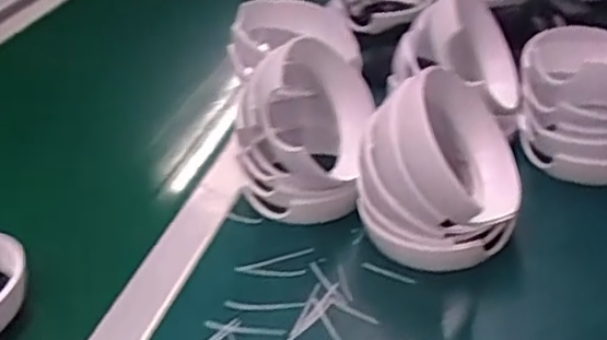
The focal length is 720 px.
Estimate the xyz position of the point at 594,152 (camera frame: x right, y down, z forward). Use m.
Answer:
(0.241, -0.015, 0.585)

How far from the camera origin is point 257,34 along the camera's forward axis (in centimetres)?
73.5

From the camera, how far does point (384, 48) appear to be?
805 mm

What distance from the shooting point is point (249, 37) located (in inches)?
28.58

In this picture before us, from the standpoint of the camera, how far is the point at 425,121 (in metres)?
0.476

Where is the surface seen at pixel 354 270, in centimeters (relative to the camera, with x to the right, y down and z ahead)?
(3.8, 7.4, 52.7)

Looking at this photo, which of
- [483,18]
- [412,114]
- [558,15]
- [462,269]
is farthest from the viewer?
[558,15]

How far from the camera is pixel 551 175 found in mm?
618

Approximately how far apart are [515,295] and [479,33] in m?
0.264

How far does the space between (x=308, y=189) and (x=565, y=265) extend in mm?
199

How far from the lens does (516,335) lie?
45.9cm

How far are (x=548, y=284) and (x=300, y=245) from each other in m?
0.184

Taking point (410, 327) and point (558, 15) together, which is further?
point (558, 15)

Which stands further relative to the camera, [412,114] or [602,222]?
[602,222]

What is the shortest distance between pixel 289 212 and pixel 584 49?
11.47 inches

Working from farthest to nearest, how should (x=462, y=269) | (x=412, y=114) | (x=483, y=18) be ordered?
(x=483, y=18), (x=462, y=269), (x=412, y=114)

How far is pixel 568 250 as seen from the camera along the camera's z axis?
0.529m

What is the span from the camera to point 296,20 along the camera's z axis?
0.781 meters

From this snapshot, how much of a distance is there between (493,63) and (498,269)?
217 mm

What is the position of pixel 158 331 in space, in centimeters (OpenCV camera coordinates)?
(-9.7, 10.8, 48.4)

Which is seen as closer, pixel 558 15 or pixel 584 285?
pixel 584 285

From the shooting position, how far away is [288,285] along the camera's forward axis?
516 mm

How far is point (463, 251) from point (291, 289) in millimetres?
125
